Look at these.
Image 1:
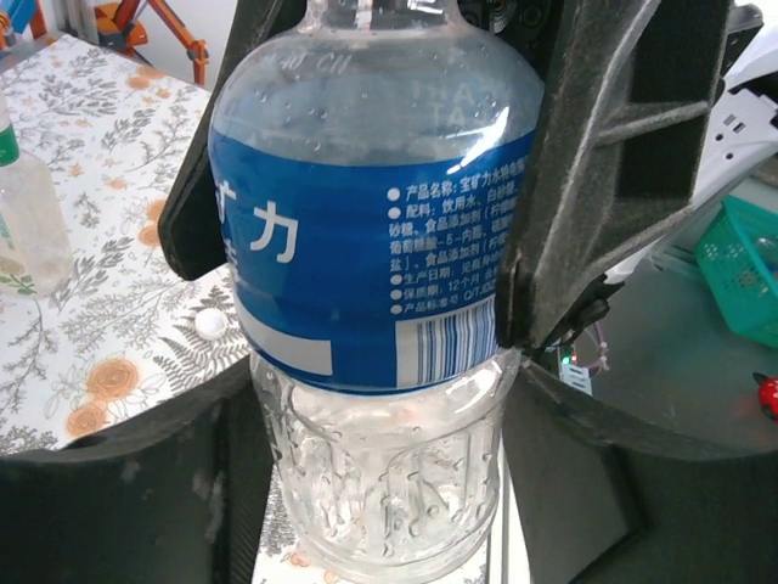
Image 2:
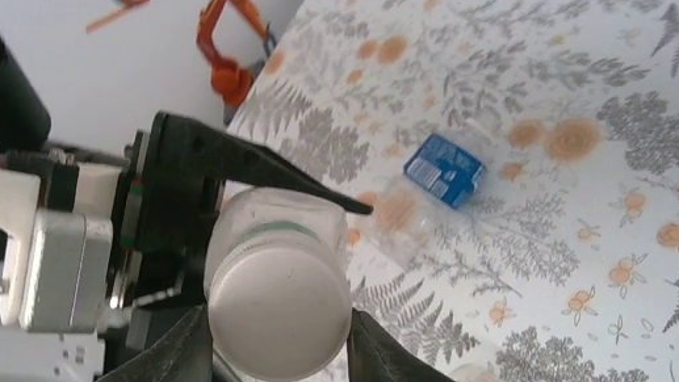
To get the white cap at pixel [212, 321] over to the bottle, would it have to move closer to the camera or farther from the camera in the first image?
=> closer
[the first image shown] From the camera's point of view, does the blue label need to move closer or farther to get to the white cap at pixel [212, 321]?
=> farther
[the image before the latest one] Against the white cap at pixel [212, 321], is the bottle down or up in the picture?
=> up
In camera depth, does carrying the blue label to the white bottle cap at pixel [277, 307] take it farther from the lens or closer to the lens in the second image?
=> closer
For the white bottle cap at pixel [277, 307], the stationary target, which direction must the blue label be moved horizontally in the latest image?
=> left
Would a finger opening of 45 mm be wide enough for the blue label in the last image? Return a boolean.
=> false
